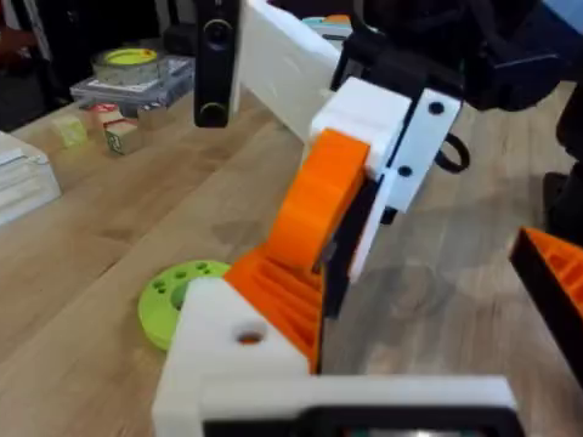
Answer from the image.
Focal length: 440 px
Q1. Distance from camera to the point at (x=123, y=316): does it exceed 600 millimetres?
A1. no

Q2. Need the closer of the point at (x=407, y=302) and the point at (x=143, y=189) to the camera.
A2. point at (x=407, y=302)

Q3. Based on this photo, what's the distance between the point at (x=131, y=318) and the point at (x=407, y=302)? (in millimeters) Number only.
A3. 231

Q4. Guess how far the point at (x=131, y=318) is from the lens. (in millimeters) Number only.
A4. 366

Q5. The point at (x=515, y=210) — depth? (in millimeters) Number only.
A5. 486

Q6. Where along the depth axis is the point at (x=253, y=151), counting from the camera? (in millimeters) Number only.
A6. 594

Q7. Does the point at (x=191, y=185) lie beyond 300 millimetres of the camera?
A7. yes

